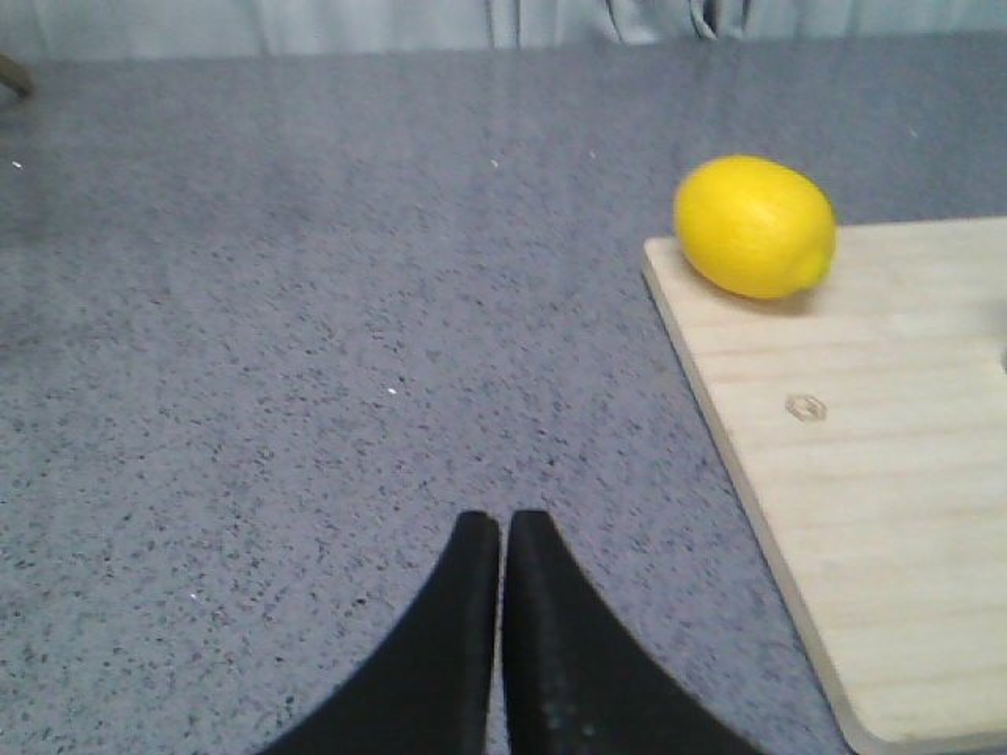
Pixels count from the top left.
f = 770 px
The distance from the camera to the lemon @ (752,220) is 0.371 meters.
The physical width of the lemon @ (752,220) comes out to 0.077 meters.
